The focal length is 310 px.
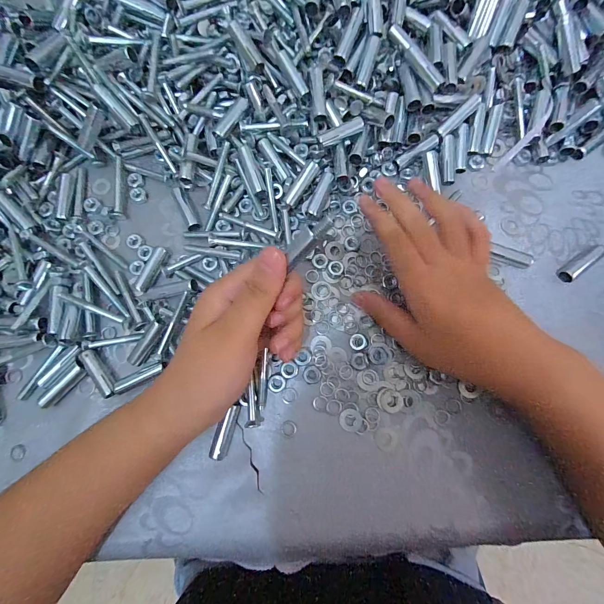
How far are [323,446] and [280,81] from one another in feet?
0.983

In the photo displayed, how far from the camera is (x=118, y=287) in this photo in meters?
0.257

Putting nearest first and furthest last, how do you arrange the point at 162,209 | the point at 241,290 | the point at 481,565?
the point at 241,290, the point at 162,209, the point at 481,565

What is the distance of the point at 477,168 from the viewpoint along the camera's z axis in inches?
10.82

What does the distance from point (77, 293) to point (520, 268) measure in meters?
0.358

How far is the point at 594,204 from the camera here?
0.268 m

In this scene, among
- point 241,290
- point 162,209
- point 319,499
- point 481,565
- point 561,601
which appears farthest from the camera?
point 481,565

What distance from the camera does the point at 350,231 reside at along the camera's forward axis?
267mm

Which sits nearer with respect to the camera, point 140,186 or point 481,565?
point 140,186

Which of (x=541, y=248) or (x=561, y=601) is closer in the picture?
(x=541, y=248)

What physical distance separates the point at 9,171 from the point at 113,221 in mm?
90

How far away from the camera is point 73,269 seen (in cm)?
26.2

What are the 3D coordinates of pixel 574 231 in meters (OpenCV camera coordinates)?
(0.229, -0.059, 0.264)

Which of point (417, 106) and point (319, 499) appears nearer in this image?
point (319, 499)

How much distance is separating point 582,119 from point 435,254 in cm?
19.4

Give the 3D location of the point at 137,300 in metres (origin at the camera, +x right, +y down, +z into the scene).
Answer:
(-0.133, -0.001, 0.254)

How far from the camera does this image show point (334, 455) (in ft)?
0.757

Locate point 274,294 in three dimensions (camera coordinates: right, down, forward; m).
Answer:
(-0.015, -0.004, 0.170)

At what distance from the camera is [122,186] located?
275mm

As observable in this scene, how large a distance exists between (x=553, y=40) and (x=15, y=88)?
43.9 cm

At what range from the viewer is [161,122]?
26.7 cm

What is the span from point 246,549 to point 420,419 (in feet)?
0.511

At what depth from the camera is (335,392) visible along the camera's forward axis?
23.9cm
